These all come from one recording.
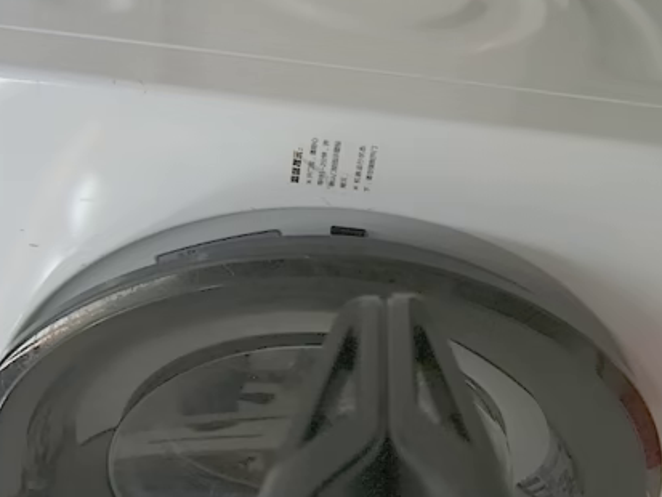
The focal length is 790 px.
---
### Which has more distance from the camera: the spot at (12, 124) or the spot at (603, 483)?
the spot at (603, 483)

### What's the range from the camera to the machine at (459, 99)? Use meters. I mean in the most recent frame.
0.457 m

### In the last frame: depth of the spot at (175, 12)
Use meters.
0.520 m

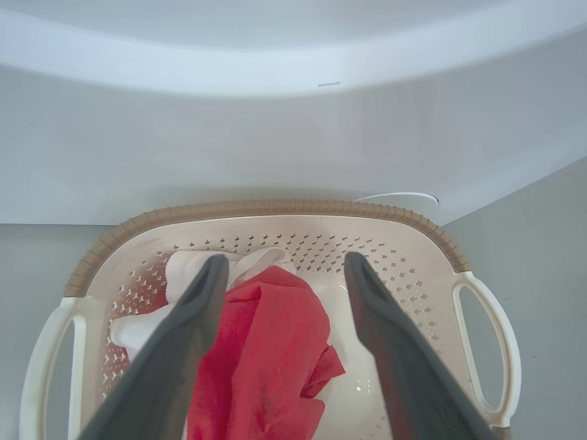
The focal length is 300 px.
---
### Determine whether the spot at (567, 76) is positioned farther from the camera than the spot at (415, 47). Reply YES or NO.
YES

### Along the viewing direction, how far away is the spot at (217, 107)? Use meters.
0.172 m

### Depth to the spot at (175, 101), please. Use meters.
0.164 m

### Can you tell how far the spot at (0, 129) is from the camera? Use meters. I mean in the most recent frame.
0.170 m

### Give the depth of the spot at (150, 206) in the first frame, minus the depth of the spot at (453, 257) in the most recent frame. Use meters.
0.244 m

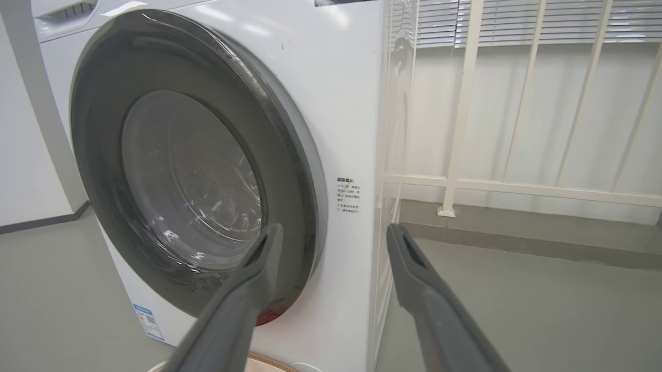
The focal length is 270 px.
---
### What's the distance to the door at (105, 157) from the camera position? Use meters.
0.464 m

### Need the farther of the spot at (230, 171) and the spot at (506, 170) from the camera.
the spot at (506, 170)

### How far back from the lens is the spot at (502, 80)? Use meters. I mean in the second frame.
0.175 m

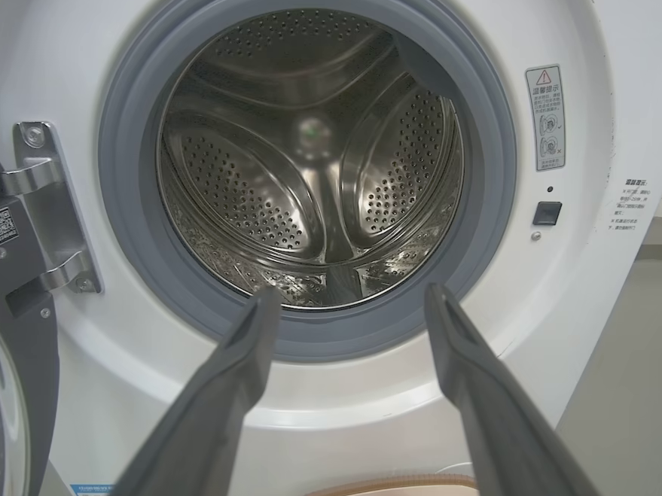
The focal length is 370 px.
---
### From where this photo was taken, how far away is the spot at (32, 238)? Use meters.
0.266 m

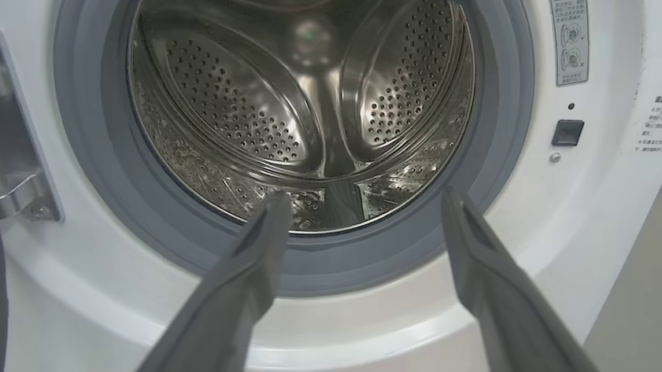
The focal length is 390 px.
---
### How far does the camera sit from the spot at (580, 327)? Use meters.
0.394 m

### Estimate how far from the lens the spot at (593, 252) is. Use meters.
0.339 m

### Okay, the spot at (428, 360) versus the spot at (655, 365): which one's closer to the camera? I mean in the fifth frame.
the spot at (428, 360)

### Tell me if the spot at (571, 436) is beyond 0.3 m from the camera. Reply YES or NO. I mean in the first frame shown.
YES

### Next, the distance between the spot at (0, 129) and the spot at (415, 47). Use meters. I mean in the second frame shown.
0.237 m

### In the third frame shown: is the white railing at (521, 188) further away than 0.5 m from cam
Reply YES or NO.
YES

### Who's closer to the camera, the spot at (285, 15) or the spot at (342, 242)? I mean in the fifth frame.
the spot at (342, 242)

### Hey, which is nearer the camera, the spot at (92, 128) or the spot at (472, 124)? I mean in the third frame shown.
the spot at (92, 128)

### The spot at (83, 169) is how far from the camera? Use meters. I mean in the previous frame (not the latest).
0.290 m

